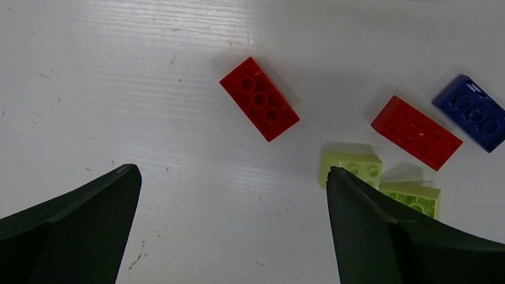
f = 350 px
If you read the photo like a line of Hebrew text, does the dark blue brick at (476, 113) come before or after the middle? Before.
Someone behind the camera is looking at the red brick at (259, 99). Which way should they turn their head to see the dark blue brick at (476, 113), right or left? Right.
